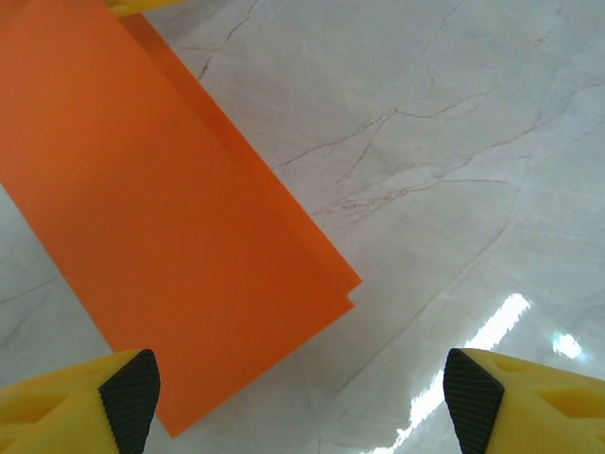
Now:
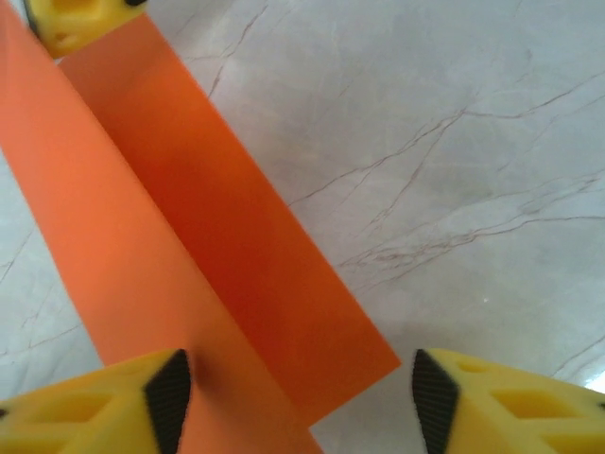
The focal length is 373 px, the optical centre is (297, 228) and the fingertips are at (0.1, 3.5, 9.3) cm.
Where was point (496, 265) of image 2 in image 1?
[419, 210]
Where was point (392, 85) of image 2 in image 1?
[348, 88]
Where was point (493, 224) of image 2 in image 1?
[417, 184]
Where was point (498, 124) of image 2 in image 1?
[417, 120]
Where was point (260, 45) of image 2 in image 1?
[244, 46]
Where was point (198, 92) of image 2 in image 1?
[189, 74]
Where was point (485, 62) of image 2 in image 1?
[407, 81]
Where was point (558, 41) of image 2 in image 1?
[448, 74]
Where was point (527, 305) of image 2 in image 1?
[439, 234]
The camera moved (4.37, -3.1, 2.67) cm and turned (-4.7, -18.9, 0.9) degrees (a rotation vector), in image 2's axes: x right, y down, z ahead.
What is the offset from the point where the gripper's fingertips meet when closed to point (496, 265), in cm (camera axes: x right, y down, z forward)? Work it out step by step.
Same point in image 1: (419, 210)
Lens distortion: small
Corrected for the turn = (419, 210) rotated by (4.7, 18.9, -0.9) degrees = (580, 169)
Disparity in y = 169 − 265 = -96 px
Pixels from centre = 169 − 228 = -59 px
Depth = (focal length × move down − pixels from centre × move ahead) / disparity = (373 × (-3.1) − (-59) × 2.67) / (-96) = (-1156.3 − (-157.53)) / (-96) = -998.77 / (-96) = 10.4 cm
Right of the camera = (x − centre x) × depth / focal length = (496 − 297) × 10.4 / 373 = 5.5 cm
Down from the camera = (y − centre y) × depth / focal length = (265 − 228) × 10.4 / 373 = 1.0 cm
Offset = (right, down, depth) − fingertips = (5.5, 1.0, 10.4) − (0.1, 3.5, 9.3) = (5.4, -2.5, 1.1) cm
Is that point where the fingertips would close? no
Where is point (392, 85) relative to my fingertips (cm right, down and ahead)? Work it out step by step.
Same point in image 1: (348, 88)
Lens distortion: small
Corrected for the turn = (348, 88) rotated by (4.7, 18.9, -0.9) degrees = (486, 32)
Disparity in x = 486 − 392 = 94 px
Pixels from centre = 486 − 297 = 189 px
Depth = (focal length × move right − pixels from centre × move ahead) / disparity = (373 × 4.37 − 189 × 2.67) / 94 = (1630.01 − 504.63) / 94 = 1125.38 / 94 = 12.0 cm
Right of the camera = (x − centre x) × depth / focal length = (392 − 297) × 12.0 / 373 = 3.1 cm
Down from the camera = (y − centre y) × depth / focal length = (85 − 228) × 12.0 / 373 = -4.6 cm
Offset = (right, down, depth) − fingertips = (3.1, -4.6, 12.0) − (0.1, 3.5, 9.3) = (3.0, -8.1, 2.7) cm
Is that point where the fingertips would close? no
